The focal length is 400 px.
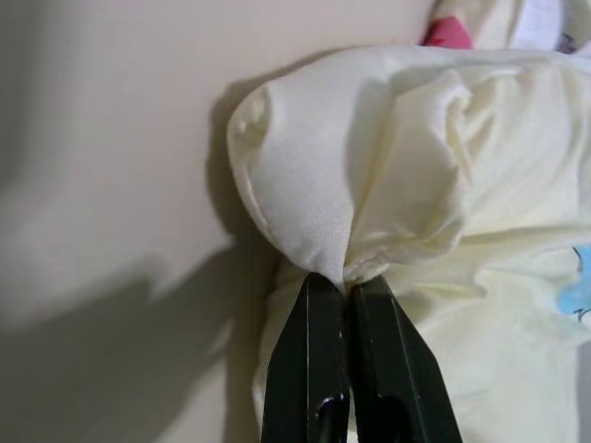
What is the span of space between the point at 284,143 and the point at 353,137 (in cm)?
1.6

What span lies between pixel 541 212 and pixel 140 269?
11.8 centimetres

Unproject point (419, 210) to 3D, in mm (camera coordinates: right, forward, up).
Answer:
(26, 85, 2)

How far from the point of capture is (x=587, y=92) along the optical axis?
4.95 inches

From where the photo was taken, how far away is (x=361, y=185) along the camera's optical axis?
0.090 metres

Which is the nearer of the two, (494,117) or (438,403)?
(438,403)

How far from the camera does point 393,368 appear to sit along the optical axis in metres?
0.071

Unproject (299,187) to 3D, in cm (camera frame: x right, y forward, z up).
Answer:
(0.1, 8.8, 0.7)

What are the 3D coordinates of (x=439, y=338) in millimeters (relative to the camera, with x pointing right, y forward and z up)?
(42, 117, -34)

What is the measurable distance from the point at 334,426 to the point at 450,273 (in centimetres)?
5.7

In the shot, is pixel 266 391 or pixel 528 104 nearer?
pixel 266 391

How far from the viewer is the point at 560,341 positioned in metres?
0.176

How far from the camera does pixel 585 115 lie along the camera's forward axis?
12.3 cm

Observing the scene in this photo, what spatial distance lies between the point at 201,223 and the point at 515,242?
0.090m

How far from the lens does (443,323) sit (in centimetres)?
11.6

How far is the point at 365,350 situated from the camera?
0.244ft

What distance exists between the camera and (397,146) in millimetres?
89

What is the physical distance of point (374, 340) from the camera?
0.076 metres

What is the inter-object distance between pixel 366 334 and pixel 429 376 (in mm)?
13

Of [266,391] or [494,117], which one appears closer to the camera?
[266,391]
